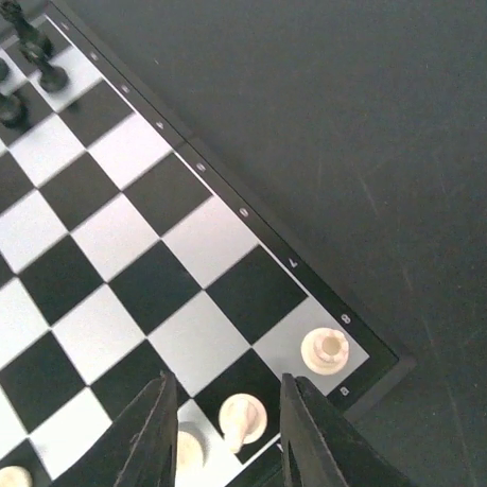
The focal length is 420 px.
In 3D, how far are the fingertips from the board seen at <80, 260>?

12.0 centimetres

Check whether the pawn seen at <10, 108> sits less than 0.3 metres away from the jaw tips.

Yes

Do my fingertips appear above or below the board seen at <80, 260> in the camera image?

Below

